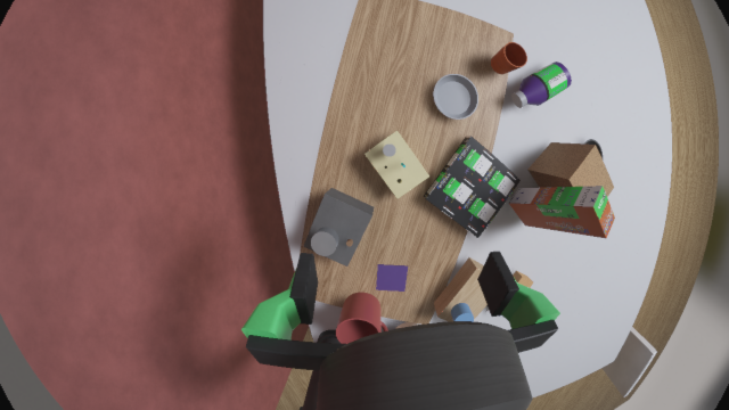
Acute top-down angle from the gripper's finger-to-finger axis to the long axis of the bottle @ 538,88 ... 34 degrees
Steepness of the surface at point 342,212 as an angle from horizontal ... 0 degrees
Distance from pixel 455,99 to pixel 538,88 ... 16.0 centimetres
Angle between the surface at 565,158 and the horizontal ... 90 degrees
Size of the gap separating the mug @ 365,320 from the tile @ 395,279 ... 1.6 centimetres
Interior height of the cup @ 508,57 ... 6.6 centimetres
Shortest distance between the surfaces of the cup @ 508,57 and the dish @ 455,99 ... 6.3 centimetres
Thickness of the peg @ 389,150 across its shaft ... 2.0 centimetres
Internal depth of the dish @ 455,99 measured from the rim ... 1.6 centimetres
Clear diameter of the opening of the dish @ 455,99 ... 7.9 centimetres
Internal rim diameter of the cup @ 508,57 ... 4.4 centimetres
